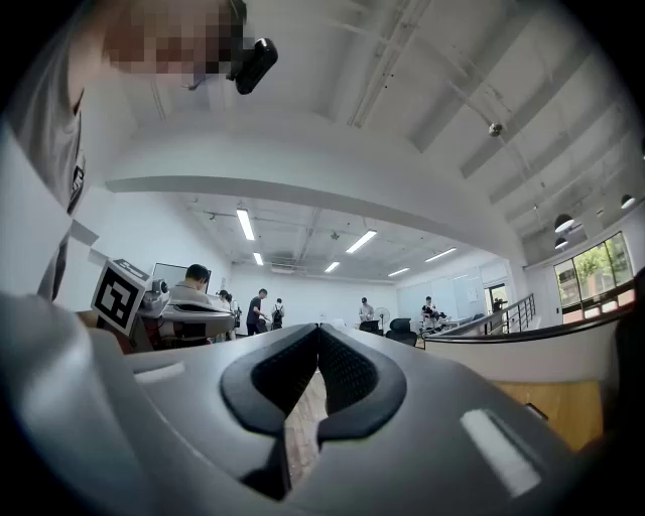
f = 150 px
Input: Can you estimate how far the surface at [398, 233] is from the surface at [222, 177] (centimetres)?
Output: About 502.7 cm.
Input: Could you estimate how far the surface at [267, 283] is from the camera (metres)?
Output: About 5.978 m.
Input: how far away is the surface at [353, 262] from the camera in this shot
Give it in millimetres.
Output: About 6602 mm.
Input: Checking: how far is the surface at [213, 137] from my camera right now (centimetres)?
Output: About 111.6 cm.
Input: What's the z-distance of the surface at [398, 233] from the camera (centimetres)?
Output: About 474.4 cm.
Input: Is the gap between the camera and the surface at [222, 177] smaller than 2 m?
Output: Yep.
